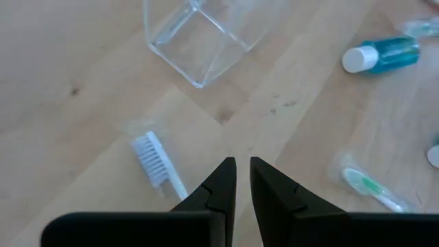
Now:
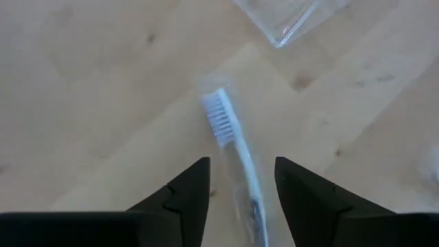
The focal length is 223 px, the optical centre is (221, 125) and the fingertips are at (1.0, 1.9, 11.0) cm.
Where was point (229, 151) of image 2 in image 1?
[164, 188]
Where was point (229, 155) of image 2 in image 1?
[165, 192]
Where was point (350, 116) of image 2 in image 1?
[268, 139]
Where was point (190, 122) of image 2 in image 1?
[122, 167]
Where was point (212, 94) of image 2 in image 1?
[142, 137]
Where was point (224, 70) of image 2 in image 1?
[151, 114]
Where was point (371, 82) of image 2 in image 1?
[280, 108]
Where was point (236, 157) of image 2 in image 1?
[172, 193]
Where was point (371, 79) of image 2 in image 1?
[280, 106]
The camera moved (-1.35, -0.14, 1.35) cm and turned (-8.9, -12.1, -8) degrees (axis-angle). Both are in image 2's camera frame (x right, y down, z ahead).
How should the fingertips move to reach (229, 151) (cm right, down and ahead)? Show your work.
Same point in image 1: (164, 188)
Lens distortion: small
Without the rotation = (164, 188) rotated by (8.9, 12.1, 8) degrees = (208, 146)
Parallax in x = 208 − 229 = -21 px
Pixels from centre = 208 − 221 = -13 px
Depth = (focal length × move right − pixels from centre × move ahead) / parallax = (223 × (-1.35) − (-13) × 1.35) / (-21) = (-301.05 − (-17.55)) / (-21) = -283.5 / (-21) = 13.5 cm
Right of the camera = (x − centre x) × depth / focal length = (229 − 221) × 13.5 / 223 = 0.5 cm
Down from the camera = (y − centre y) × depth / focal length = (151 − 125) × 13.5 / 223 = 1.6 cm
Offset = (right, down, depth) − fingertips = (0.5, 1.6, 13.5) − (1.0, 1.9, 11.0) = (-0.5, -0.3, 2.5) cm
Is that point where the fingertips would close? no
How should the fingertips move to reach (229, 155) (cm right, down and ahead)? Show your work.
Same point in image 1: (165, 192)
Lens distortion: small
Without the rotation = (165, 192) rotated by (8.9, 12.1, 8) degrees = (208, 149)
Parallax in x = 208 − 229 = -21 px
Pixels from centre = 208 − 221 = -13 px
Depth = (focal length × move right − pixels from centre × move ahead) / parallax = (223 × (-1.35) − (-13) × 1.35) / (-21) = (-301.05 − (-17.55)) / (-21) = -283.5 / (-21) = 13.5 cm
Right of the camera = (x − centre x) × depth / focal length = (229 − 221) × 13.5 / 223 = 0.5 cm
Down from the camera = (y − centre y) × depth / focal length = (155 − 125) × 13.5 / 223 = 1.8 cm
Offset = (right, down, depth) − fingertips = (0.5, 1.8, 13.5) − (1.0, 1.9, 11.0) = (-0.5, -0.1, 2.5) cm
Is that point where the fingertips would close? no
